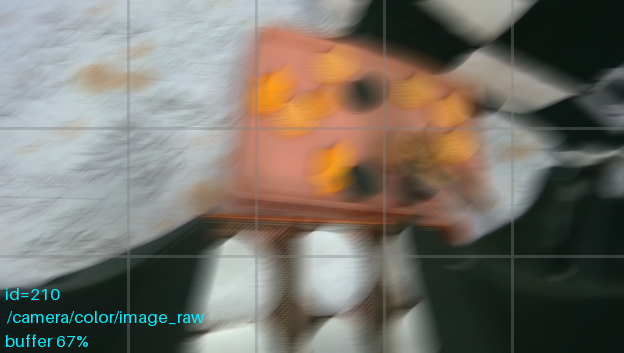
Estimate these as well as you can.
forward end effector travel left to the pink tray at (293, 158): 19 cm
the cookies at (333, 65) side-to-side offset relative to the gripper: 3 cm right
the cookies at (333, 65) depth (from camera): 43 cm
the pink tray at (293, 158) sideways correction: 2 cm left
